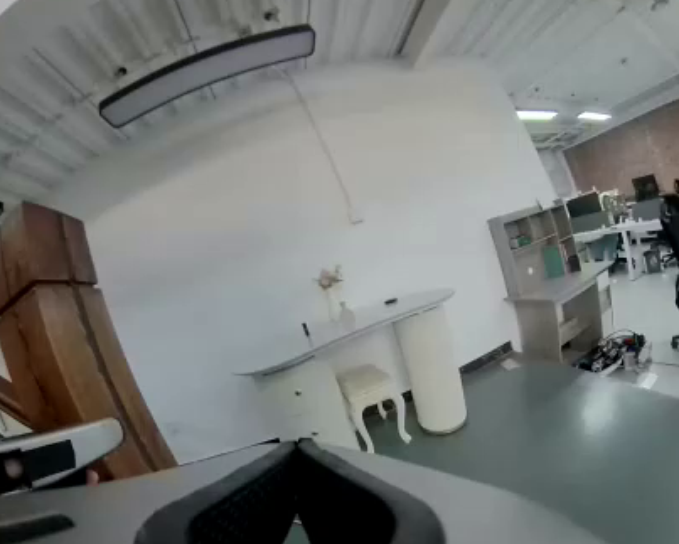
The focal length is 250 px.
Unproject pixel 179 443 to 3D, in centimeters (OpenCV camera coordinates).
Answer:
(-110.8, 119.1, 131.3)

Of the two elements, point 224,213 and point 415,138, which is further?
point 415,138

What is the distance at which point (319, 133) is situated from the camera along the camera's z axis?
1673mm

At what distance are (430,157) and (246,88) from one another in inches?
55.06

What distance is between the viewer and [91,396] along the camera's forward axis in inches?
9.33

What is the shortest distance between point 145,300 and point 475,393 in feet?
7.331

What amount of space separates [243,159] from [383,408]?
1903mm

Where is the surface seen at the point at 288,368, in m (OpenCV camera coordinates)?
(-0.204, 0.395, 0.983)

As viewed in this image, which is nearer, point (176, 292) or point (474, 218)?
point (176, 292)

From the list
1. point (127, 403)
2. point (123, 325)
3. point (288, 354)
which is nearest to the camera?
point (127, 403)

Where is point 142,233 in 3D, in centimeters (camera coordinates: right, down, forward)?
(-129.6, -30.6, 141.6)

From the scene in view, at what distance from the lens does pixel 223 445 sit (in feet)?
4.497

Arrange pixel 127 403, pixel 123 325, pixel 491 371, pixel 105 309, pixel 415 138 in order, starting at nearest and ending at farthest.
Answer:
pixel 127 403, pixel 105 309, pixel 123 325, pixel 491 371, pixel 415 138

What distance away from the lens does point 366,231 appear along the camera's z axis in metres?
1.662

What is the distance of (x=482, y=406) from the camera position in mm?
1280

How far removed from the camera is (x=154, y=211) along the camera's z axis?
144.3 cm

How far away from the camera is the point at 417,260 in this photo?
1.704m

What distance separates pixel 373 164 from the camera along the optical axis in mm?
1713

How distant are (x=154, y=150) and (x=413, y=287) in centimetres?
203.2

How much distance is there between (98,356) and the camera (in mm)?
285

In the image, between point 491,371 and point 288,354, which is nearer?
point 288,354

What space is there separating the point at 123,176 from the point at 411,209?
6.670ft

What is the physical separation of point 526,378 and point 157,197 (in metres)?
2.677
